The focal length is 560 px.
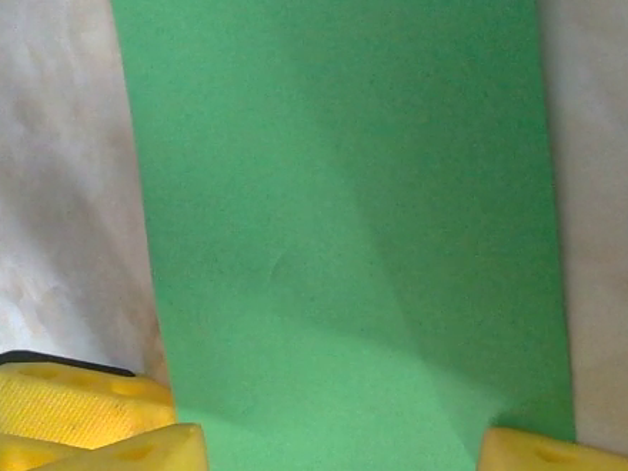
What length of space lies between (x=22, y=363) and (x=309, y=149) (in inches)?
4.55

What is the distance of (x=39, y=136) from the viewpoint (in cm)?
18.4

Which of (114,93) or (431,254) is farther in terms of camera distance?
(114,93)

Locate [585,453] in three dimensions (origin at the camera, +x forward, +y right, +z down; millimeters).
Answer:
(75, 38, 30)

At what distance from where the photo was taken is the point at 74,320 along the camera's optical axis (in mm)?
202

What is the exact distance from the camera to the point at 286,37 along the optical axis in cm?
9.8

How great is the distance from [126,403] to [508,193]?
11.7cm

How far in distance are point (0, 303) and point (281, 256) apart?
0.20 meters

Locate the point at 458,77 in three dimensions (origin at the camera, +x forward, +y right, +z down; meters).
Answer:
(0.077, 0.020, -0.022)

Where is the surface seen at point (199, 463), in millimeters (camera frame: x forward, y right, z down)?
(91, -18, 36)

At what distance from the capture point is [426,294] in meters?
0.09

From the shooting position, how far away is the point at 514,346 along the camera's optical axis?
0.08 meters

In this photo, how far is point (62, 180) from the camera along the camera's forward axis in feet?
0.59

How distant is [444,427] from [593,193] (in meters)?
0.05

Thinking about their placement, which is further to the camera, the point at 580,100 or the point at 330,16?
the point at 330,16

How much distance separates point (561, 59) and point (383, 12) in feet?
0.09

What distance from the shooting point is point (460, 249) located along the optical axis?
84mm

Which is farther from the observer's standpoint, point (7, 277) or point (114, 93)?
point (7, 277)

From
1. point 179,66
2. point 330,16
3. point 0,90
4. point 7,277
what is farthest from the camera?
point 7,277

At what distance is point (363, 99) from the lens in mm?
89

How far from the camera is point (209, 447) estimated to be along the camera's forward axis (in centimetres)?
15.0

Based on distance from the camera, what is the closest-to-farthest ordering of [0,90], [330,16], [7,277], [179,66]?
[330,16], [179,66], [0,90], [7,277]

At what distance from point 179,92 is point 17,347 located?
0.19 metres
